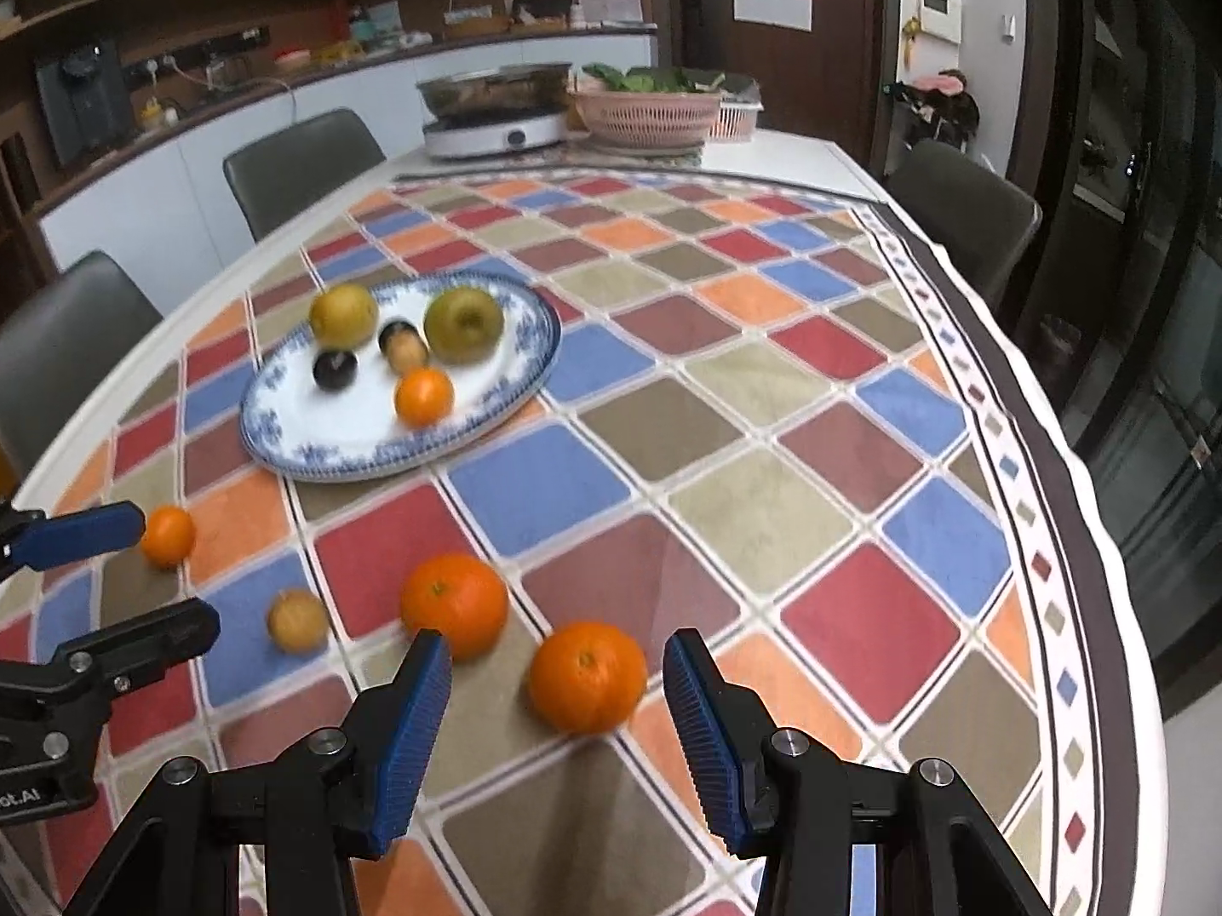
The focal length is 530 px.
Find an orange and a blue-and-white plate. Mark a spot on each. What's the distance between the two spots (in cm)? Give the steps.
Orange: pixel (584, 680), depth ≈ 15.8 cm
Blue-and-white plate: pixel (301, 431), depth ≈ 28.9 cm
Difference across the image ≈ 19.0 cm
Depth difference = 28.9 - 15.8 = 13.1 cm
Total distance = sqrt(difference across the image^2 + depth difference^2) = sqrt(19.0^2 + 13.1^2) = 23.1 cm
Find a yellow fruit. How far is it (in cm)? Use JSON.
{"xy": [343, 315], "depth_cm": 31.9}
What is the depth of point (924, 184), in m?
0.534
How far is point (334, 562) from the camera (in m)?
0.233
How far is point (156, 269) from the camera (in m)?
0.805
